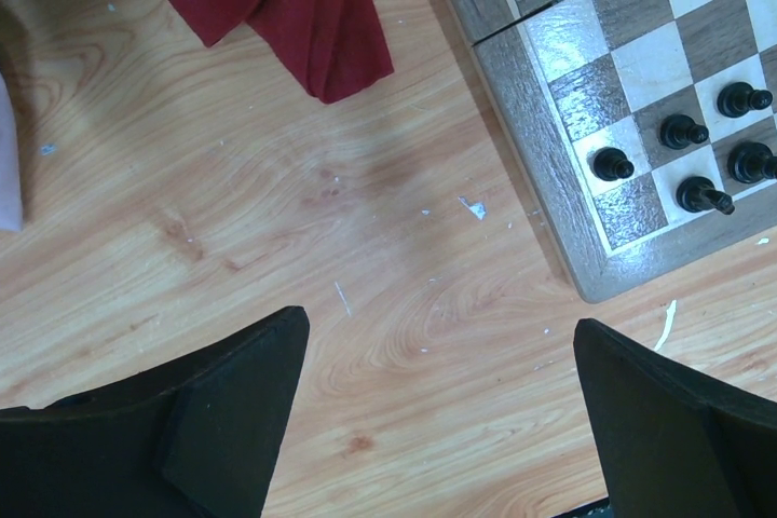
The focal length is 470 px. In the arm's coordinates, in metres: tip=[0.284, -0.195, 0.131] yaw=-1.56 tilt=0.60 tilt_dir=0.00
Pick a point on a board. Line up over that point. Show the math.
Board: at (596, 65)
Where the gripper would land: (441, 239)
Error right in the image ≈ 0.069 m
Error up in the image ≈ 0.088 m
Image right, in the arm's axes = (cos(yaw), sin(yaw)) = (cos(-1.56), sin(-1.56)) = (0.011, -1.000)
Image up, in the arm's axes = (-sin(yaw), cos(yaw)) = (1.000, 0.011)
Move = error right * image right + error up * image up = 0.069 * (0.011, -1.000) + 0.088 * (1.000, 0.011) = (0.089, -0.068) m
Goal = tip + move = (0.284, -0.195) + (0.089, -0.068) = (0.373, -0.263) m
Length of the move = sqrt(0.089^2 + (-0.068)^2) = 0.112 m
Lined up before moving (within 0.02 m)? 0.112 >= 0.02, so no
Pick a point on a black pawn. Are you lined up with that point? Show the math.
Black pawn: at (743, 99)
Where the gripper would land: (441, 239)
Error right in the image ≈ 0.134 m
Error up in the image ≈ 0.075 m
Image right, in the arm's axes = (cos(yaw), sin(yaw)) = (cos(-1.56), sin(-1.56)) = (0.011, -1.000)
Image up, in the arm's axes = (-sin(yaw), cos(yaw)) = (1.000, 0.011)
Move = error right * image right + error up * image up = 0.134 * (0.011, -1.000) + 0.075 * (1.000, 0.011) = (0.076, -0.133) m
Goal = tip + move = (0.284, -0.195) + (0.076, -0.133) = (0.360, -0.328) m
Length of the move = sqrt(0.076^2 + (-0.133)^2) = 0.153 m
Lined up (within 0.02 m)? 0.153 >= 0.02, so no
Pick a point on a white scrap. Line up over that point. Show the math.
White scrap: at (672, 307)
Where the gripper would land: (441, 239)
Error right in the image ≈ 0.140 m
Error up in the image ≈ -0.041 m
Image right, in the arm's axes = (cos(yaw), sin(yaw)) = (cos(-1.56), sin(-1.56)) = (0.011, -1.000)
Image up, in the arm's axes = (-sin(yaw), cos(yaw)) = (1.000, 0.011)
Move = error right * image right + error up * image up = 0.140 * (0.011, -1.000) + (-0.041) * (1.000, 0.011) = (-0.039, -0.140) m
Goal = tip + move = (0.284, -0.195) + (-0.039, -0.140) = (0.245, -0.335) m
Length of the move = sqrt((-0.039)^2 + (-0.140)^2) = 0.145 m
Lined up before moving (within 0.02 m)? 0.145 >= 0.02, so no
